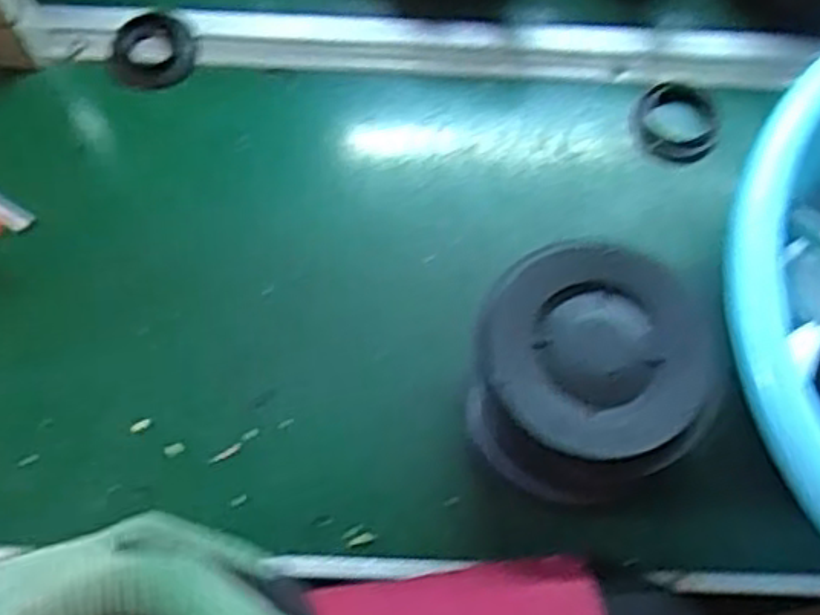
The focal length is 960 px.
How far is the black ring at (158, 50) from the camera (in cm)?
67.7
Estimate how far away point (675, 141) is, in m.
0.663
